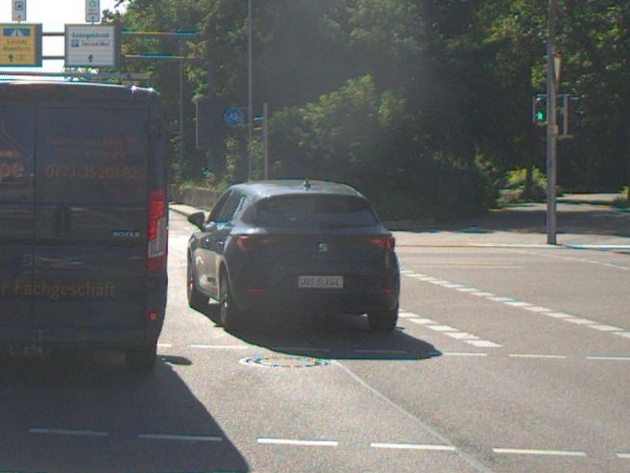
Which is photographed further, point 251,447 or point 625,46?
point 625,46

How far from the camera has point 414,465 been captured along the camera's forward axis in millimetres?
8865

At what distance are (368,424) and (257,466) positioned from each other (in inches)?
65.4

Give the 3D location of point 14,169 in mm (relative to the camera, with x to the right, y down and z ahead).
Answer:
(-2156, -458, 11096)

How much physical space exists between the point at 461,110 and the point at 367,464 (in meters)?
51.3

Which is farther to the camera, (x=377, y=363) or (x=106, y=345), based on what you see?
(x=377, y=363)

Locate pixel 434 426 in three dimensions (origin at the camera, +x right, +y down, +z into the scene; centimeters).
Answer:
(75, 115, 1022)

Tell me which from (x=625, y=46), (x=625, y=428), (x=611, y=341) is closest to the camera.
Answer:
(x=625, y=428)

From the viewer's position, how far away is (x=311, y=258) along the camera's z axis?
14857mm

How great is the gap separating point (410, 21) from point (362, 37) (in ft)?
5.92

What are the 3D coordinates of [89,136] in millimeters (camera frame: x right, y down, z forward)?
(-1625, -689, 11176)

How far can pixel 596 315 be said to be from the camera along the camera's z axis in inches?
707

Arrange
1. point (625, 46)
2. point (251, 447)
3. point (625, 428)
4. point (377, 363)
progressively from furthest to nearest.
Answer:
point (625, 46) → point (377, 363) → point (625, 428) → point (251, 447)

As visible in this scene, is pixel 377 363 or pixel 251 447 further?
pixel 377 363

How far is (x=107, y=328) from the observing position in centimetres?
1127

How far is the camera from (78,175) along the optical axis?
36.8 feet

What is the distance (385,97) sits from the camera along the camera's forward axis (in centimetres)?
4799

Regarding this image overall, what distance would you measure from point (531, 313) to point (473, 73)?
4229 centimetres

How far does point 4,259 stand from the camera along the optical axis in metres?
11.1

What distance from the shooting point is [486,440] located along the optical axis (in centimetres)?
986

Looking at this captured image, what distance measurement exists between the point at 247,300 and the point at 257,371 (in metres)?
2.58

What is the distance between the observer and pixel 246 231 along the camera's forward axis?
1527 centimetres

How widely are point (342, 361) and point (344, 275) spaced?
59.9 inches
